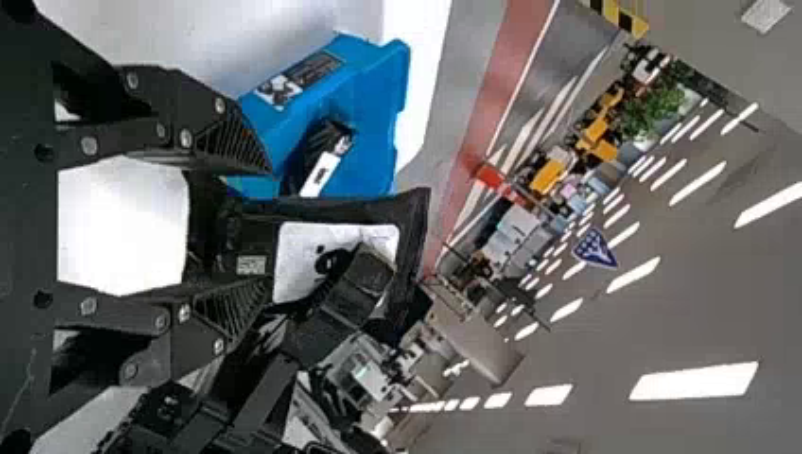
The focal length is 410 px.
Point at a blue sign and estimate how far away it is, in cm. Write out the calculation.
Location: (591, 250)
Endpoints: (581, 238), (616, 267)
Size in the image = √((616 - 581)² + (267 - 238)²) = 45 px
Actual size ≈ 45.1 cm
Depth = focal length × actual size / size in the image = 410 × 45.1 / 45 = 410.9 cm
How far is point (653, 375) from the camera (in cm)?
338.8
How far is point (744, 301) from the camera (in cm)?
317.9
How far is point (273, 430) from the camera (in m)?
0.259
